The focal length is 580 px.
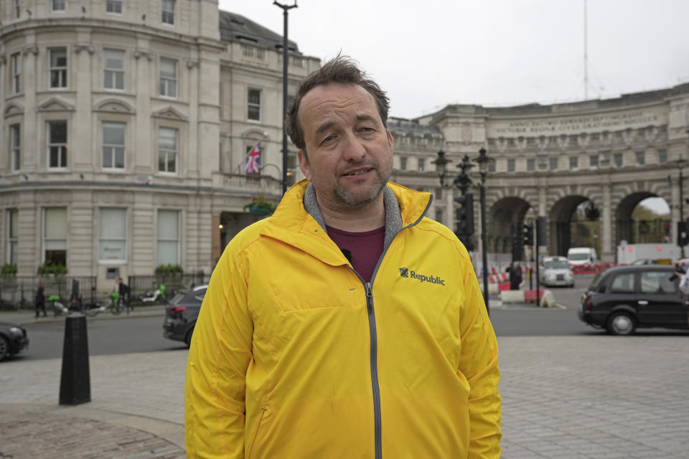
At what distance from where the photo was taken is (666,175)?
5809 centimetres

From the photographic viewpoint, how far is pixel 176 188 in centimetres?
2953

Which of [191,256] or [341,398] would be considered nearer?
[341,398]

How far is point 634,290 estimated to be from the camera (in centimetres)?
1476

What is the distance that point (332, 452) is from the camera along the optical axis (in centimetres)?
217

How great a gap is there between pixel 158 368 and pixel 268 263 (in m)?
9.15

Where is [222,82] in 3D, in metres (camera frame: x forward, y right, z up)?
(32.81, -6.88, 8.30)

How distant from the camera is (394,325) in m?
2.30

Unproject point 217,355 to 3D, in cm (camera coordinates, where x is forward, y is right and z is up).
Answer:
(235, -52, -51)

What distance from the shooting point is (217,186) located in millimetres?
30734

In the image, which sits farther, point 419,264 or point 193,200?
point 193,200

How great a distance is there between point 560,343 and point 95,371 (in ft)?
31.0

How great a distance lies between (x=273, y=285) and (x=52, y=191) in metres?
29.1

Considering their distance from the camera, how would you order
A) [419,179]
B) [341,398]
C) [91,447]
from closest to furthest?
[341,398] < [91,447] < [419,179]

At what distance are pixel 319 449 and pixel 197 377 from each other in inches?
23.2

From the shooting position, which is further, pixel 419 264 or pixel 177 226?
pixel 177 226

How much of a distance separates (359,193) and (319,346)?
66cm

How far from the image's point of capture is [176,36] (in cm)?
2969

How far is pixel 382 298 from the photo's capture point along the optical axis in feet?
7.61

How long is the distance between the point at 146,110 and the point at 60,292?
9.70 metres

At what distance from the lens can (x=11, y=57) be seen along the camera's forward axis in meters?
29.2

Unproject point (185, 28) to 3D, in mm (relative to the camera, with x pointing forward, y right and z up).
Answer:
(30500, -8352, 10577)

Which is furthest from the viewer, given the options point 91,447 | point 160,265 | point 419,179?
point 419,179
